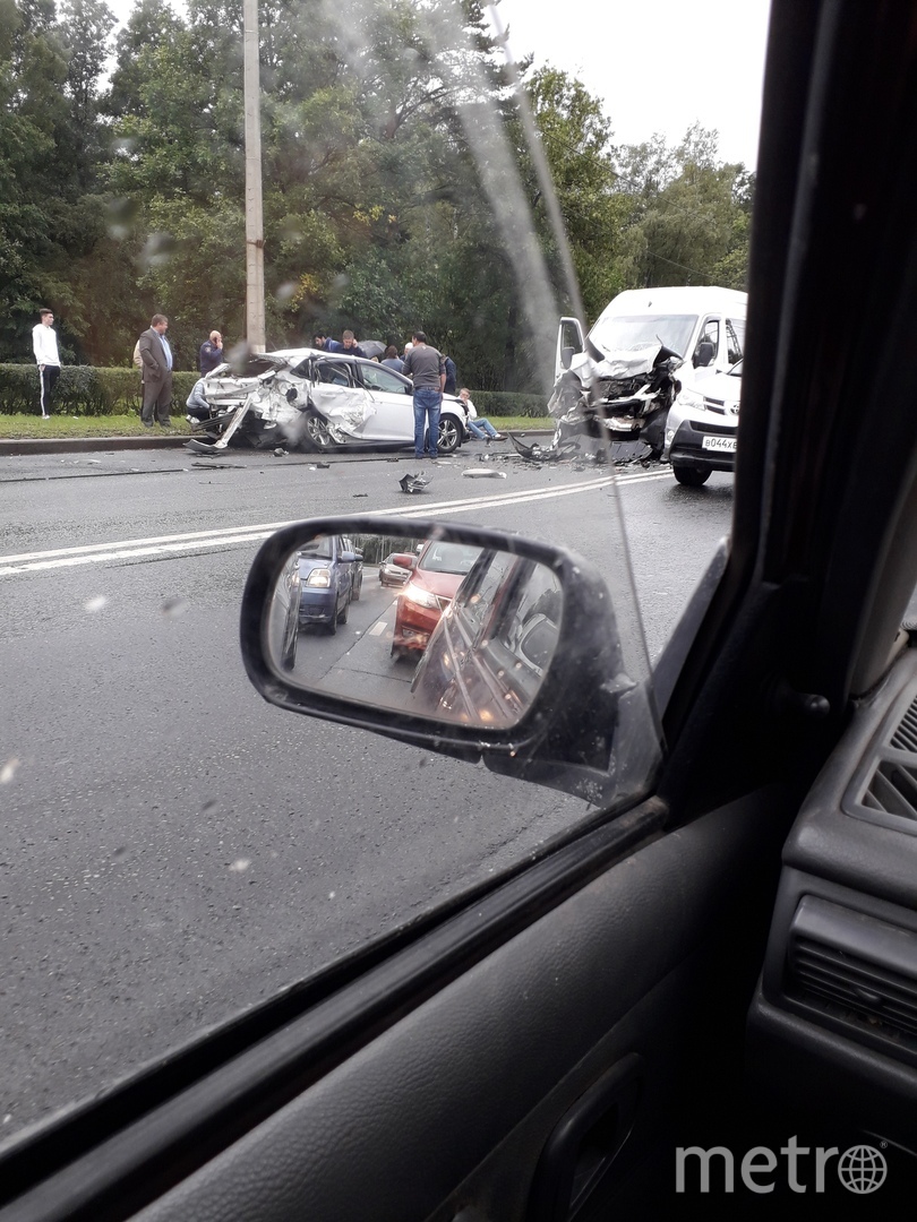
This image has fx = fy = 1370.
From the image, estimate how long the mirror housing really is. Roughly is fine. Don't use digits. Twenty-four centimetres
The length of the mirror glass at (417, 625) is what? Roughly is fine. Don't use digits. Sixteen centimetres
